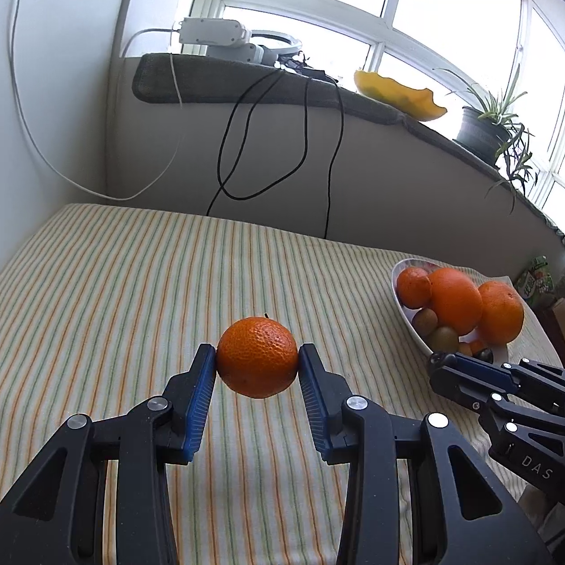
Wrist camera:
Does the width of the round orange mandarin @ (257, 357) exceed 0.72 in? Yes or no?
Yes
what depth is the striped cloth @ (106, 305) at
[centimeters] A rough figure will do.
Roughly 19 cm.
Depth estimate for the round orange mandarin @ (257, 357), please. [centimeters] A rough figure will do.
About 11 cm from the camera.
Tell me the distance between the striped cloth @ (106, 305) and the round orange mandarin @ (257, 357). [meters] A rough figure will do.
It's about 0.15 m.
